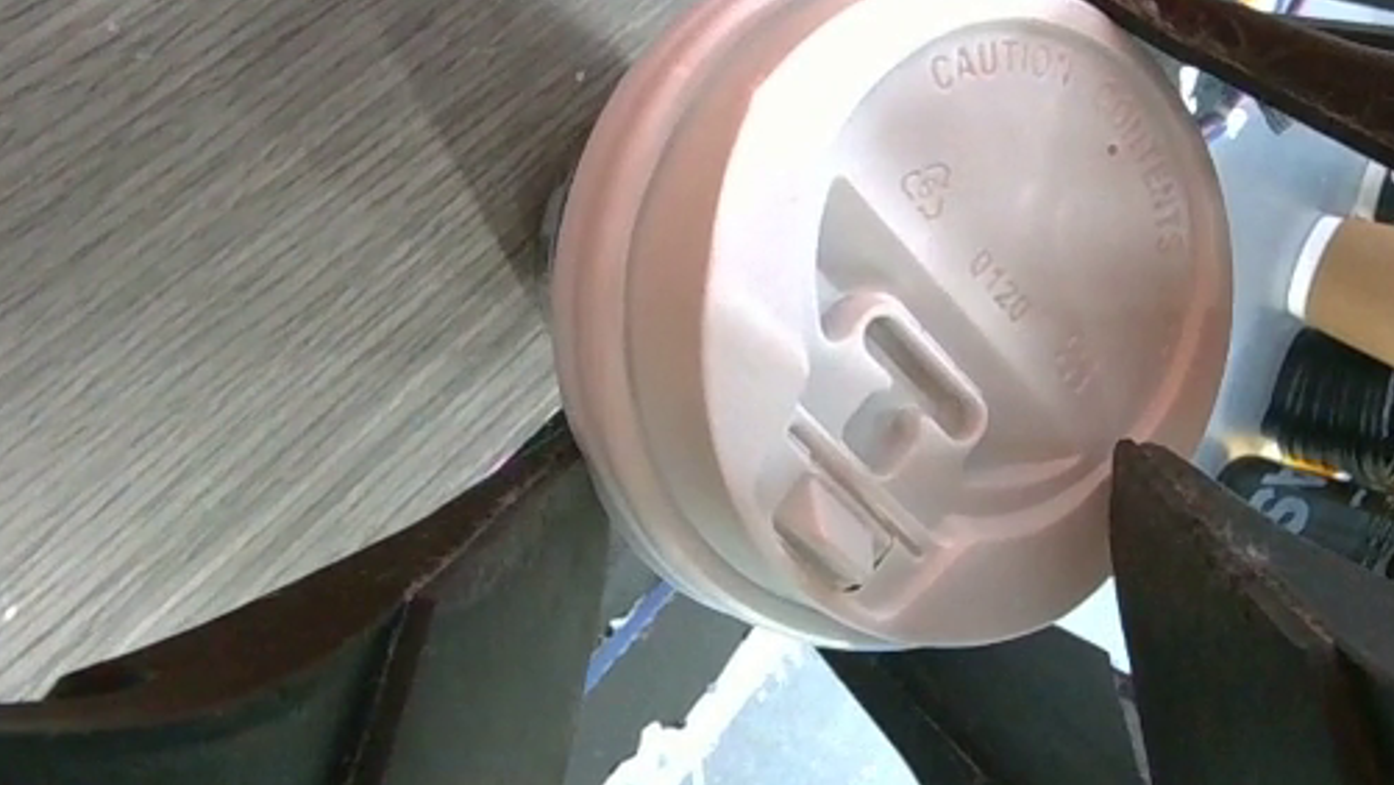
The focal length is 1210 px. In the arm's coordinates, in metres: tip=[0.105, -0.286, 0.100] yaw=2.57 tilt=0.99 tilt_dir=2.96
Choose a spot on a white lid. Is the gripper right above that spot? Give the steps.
White lid: at (888, 276)
Going straight down, the gripper lands at: (856, 455)
Offset right in the picture ≈ 0.001 m
Offset up in the picture ≈ 0.027 m
Picture right, in the arm's axes = (cos(yaw), sin(yaw)) = (cos(2.57), sin(2.57)) = (-0.841, 0.541)
Picture up, in the arm's axes = (-sin(yaw), cos(yaw)) = (-0.541, -0.841)
Move = offset right × picture right + offset up × picture up = 0.001 × (-0.841, 0.541) + 0.027 × (-0.541, -0.841) = (-0.015, -0.022) m
Target = tip + move = (0.105, -0.286) + (-0.015, -0.022) = (0.090, -0.308) m
Length of the move = √((-0.015)² + (-0.022)²) = 0.027 m
Lined up (within 0.02 m)? 0.027 ≥ 0.02, so no
